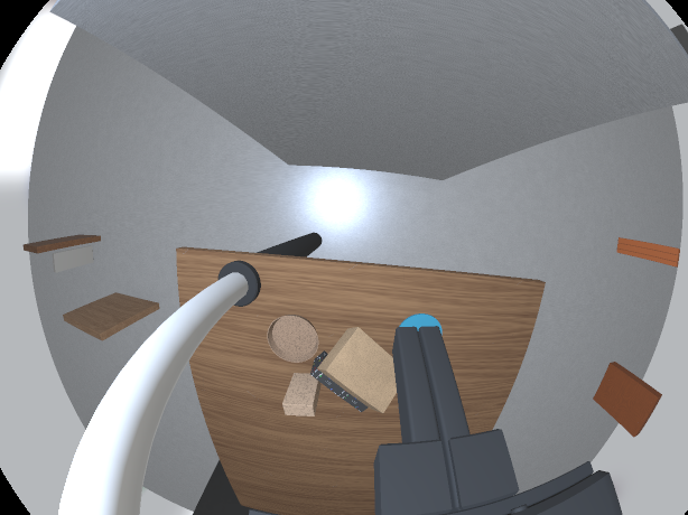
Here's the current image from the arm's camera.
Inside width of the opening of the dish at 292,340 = 10.2 centimeters
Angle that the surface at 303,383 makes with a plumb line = 0 degrees
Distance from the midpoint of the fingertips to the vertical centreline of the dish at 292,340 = 23.2 centimeters
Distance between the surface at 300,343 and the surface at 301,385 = 8.8 centimeters
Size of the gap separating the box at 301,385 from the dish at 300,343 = 4.0 centimeters
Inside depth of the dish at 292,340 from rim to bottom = 1.7 centimeters
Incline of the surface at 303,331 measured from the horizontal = 0 degrees
